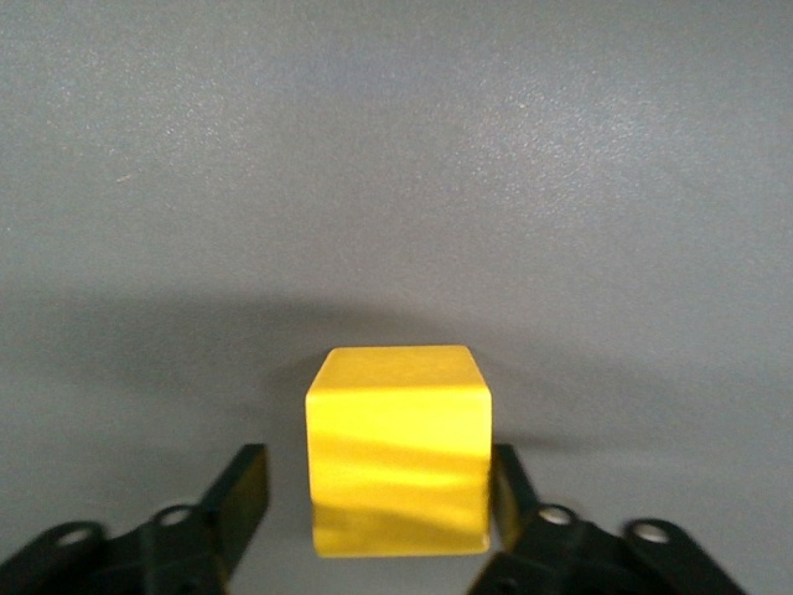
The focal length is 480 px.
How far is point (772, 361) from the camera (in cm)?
17.8
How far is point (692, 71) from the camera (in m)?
0.165
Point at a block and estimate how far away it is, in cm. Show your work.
Location: (398, 415)
Endpoints: (309, 451), (490, 451)
Size in pixels = 490 - 309 = 181 px
Physical size ≈ 4.8 cm
Depth = focal length * physical size / size in pixels = 480 * 4.8 / 181 = 12.7 cm
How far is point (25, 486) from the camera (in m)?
0.181
